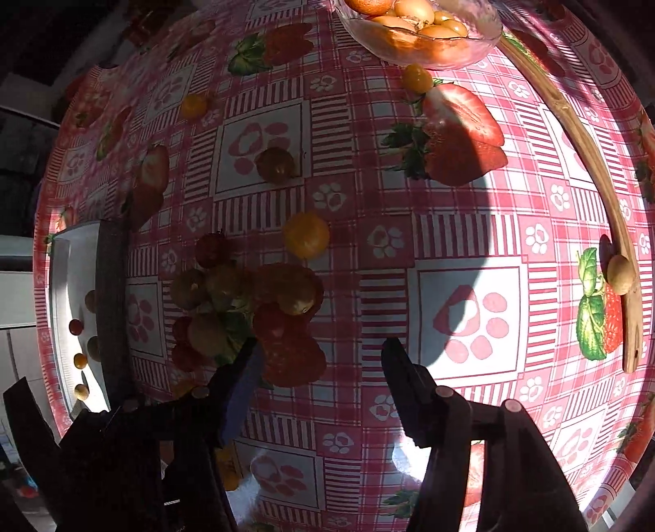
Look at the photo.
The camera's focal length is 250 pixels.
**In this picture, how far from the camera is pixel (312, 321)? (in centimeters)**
13.9

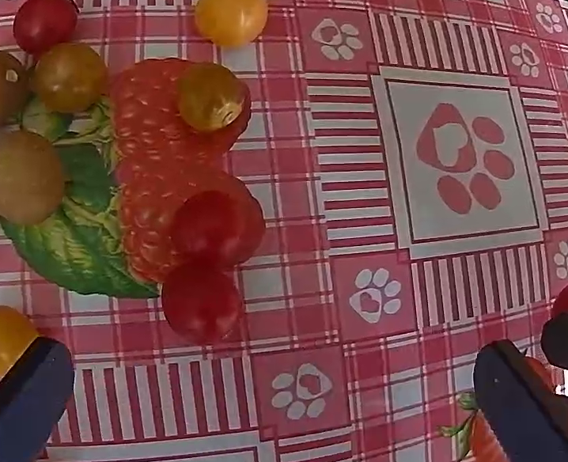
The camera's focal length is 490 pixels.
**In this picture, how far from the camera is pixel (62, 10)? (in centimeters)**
12.9

